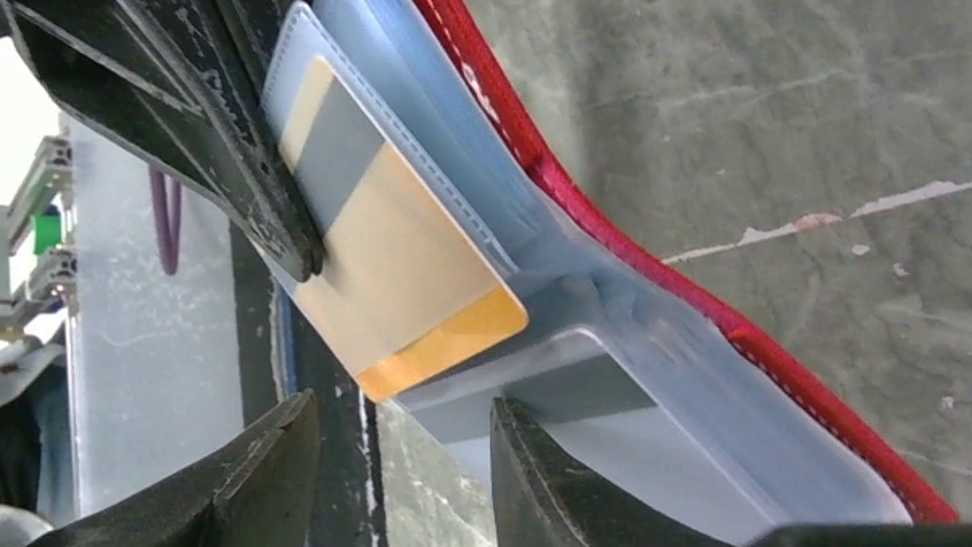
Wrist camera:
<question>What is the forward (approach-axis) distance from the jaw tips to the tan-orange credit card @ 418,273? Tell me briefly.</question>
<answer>I'd say 0.7 centimeters.</answer>
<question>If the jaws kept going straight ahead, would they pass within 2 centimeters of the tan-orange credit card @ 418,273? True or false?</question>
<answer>False.</answer>
